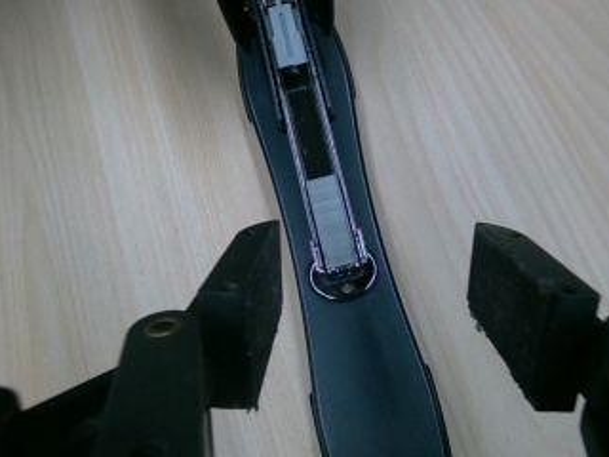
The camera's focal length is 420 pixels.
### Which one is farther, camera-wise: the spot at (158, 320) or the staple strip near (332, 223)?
The farther one is the staple strip near (332, 223).

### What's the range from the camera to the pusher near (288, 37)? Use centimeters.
Somewhere near 17.0 cm.

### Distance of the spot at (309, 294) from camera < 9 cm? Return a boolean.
false

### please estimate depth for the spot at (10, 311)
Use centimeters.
It's about 20.0 cm away.

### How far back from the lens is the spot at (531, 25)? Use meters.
Roughly 0.205 m.

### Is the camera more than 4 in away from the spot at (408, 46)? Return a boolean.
true

